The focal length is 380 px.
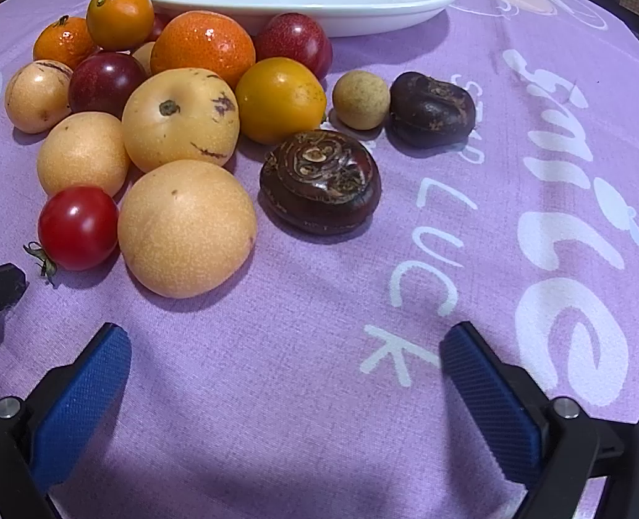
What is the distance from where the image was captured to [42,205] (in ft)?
0.447

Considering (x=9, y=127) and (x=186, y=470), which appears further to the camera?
(x=9, y=127)

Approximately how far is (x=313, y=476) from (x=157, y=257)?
7.9 centimetres

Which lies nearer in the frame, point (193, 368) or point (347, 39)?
point (193, 368)

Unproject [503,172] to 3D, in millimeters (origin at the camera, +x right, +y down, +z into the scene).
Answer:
(90, -40, 165)

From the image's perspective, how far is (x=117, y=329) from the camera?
10.0 centimetres

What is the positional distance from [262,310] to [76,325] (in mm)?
67

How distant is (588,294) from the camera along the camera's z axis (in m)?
0.133

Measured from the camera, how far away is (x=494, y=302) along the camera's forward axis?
5.09 inches

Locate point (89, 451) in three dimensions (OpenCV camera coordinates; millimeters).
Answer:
(-69, 62, 92)

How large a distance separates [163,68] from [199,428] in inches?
5.66

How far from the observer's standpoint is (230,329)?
0.389 ft

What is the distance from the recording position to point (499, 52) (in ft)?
0.757

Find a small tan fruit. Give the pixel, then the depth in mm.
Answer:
[361,101], 154 mm

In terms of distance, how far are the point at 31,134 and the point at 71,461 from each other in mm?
184

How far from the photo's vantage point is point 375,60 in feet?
0.674

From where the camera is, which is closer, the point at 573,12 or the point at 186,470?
the point at 186,470

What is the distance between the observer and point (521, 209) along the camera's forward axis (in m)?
0.153
